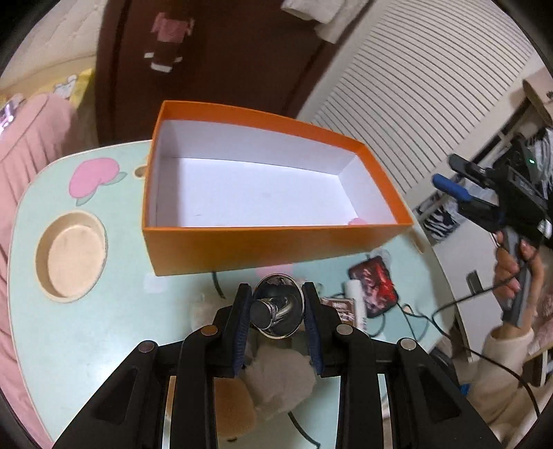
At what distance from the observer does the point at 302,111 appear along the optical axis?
2.605 ft

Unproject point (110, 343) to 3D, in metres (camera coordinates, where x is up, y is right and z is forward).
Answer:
(-0.074, -0.113, 0.097)

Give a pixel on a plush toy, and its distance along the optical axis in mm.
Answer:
(276, 376), 133 mm

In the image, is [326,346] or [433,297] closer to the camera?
[326,346]

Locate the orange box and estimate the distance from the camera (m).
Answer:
(270, 241), 0.133 m

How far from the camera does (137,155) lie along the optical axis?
178 millimetres

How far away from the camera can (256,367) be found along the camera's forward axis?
0.428 ft

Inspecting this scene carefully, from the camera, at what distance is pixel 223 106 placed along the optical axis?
0.166 meters

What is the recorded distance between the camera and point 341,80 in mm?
633

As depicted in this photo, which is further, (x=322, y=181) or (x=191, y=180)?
(x=322, y=181)

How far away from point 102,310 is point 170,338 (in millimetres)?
55

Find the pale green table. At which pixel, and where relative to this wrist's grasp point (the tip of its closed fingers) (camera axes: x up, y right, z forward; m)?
(114, 311), offset (-0.018, -0.113, -0.020)

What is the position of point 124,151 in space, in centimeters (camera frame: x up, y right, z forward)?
(8.9, -16.3, 17.3)

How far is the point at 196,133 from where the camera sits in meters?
0.180

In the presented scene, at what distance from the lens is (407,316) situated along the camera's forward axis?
0.219 meters

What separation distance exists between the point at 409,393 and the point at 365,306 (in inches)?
5.63

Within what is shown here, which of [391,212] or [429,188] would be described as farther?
[429,188]

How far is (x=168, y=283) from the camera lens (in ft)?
0.456

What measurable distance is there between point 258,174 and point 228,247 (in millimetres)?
128

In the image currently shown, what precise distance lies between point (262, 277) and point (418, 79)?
0.684 meters
